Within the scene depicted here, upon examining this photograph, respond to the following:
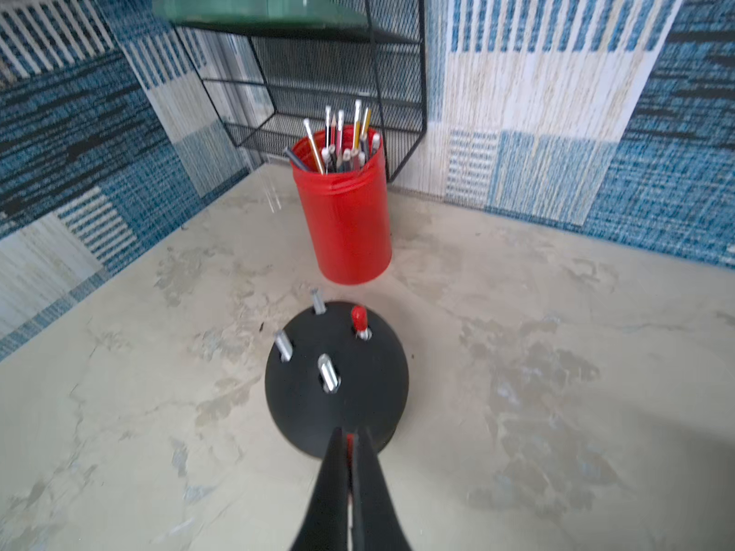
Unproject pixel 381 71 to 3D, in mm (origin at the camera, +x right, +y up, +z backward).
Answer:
(19, 281, -456)

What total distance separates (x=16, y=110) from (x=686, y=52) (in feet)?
2.52

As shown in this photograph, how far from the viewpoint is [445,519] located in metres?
0.25

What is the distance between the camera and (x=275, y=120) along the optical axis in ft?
2.01

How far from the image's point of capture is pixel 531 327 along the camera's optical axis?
1.152 feet

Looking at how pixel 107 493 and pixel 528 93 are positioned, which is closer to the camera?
pixel 107 493

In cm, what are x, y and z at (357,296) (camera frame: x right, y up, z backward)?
(-1.5, -2.5, -40.3)

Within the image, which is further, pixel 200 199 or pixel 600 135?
pixel 200 199

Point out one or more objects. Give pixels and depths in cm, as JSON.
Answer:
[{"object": "red sleeve", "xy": [349, 443], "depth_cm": 8.7}]

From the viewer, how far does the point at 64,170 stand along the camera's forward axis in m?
0.43

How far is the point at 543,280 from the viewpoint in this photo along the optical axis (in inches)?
15.40

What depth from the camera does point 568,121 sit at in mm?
391

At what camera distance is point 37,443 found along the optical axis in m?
0.31

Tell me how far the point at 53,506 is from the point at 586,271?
606 mm

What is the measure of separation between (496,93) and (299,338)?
1.275 ft

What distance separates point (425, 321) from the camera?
14.49 inches

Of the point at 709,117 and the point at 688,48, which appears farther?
the point at 709,117

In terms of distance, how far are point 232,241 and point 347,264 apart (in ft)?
0.76
